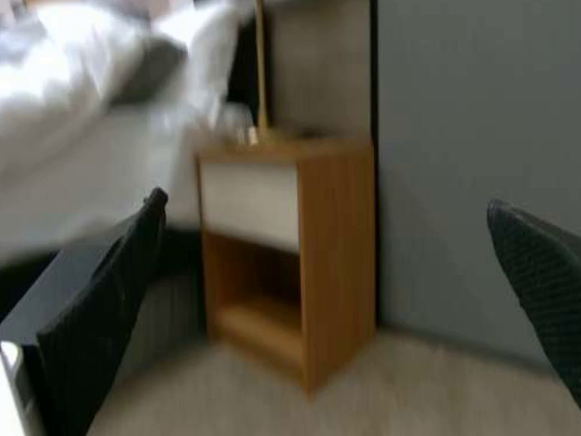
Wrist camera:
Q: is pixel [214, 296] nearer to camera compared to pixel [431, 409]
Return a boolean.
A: false
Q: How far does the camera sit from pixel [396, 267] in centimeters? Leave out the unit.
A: 108
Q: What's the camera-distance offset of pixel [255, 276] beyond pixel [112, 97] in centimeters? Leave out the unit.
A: 35
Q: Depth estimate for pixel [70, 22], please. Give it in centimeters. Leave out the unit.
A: 86
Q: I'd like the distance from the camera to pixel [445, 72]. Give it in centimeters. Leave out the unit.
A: 93
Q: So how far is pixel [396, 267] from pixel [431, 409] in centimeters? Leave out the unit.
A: 35
